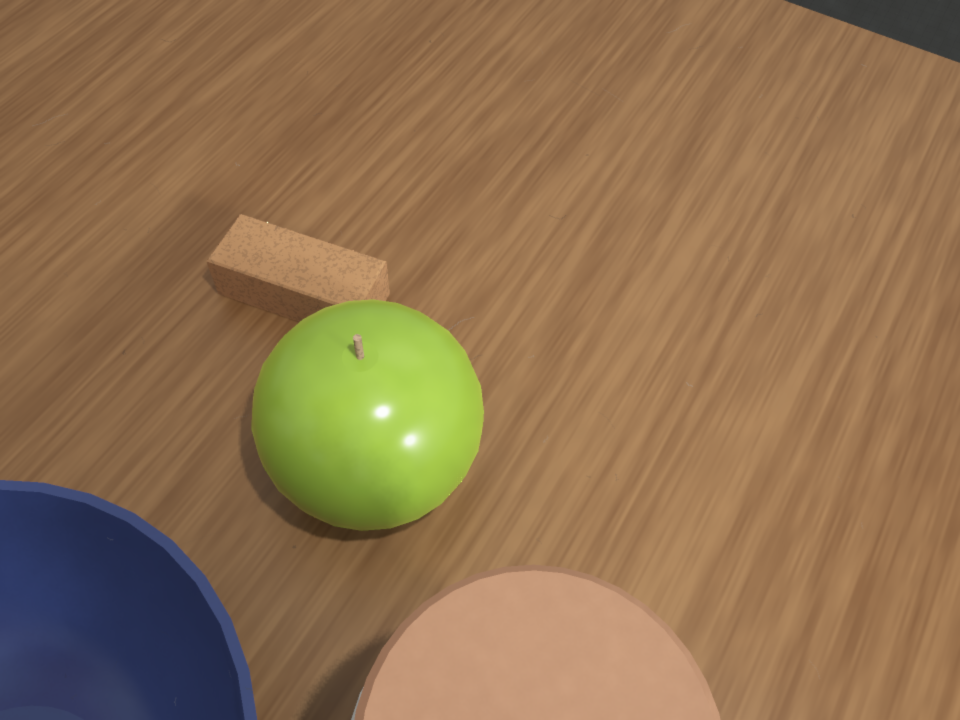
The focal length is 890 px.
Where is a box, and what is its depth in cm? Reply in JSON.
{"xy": [292, 270], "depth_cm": 34.9}
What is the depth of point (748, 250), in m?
0.39
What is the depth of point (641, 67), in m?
0.46
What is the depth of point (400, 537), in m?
0.32
